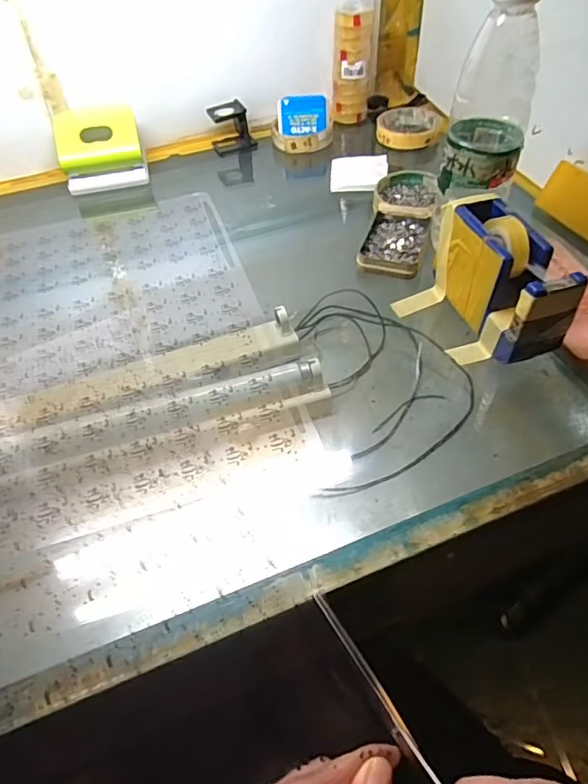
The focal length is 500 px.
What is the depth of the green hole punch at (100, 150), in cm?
63.1
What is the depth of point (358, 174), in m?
0.618
